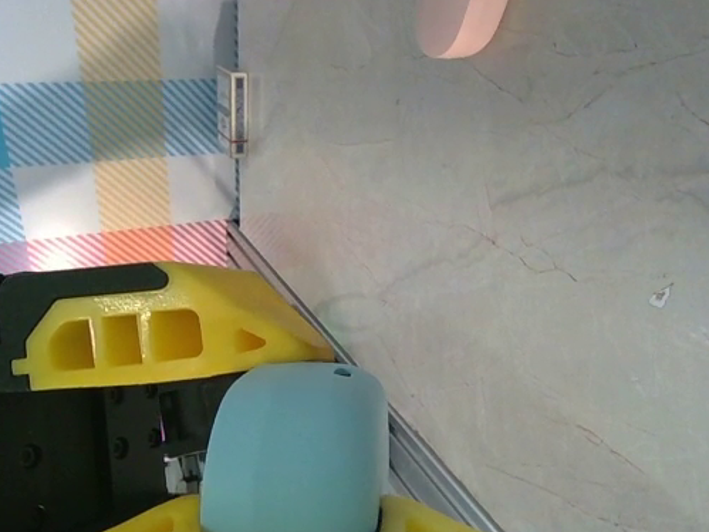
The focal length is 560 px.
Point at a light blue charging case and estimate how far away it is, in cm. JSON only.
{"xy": [299, 441], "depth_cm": 8.3}
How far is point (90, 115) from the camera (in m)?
0.62
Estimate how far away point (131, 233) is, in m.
0.70
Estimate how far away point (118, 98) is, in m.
0.62
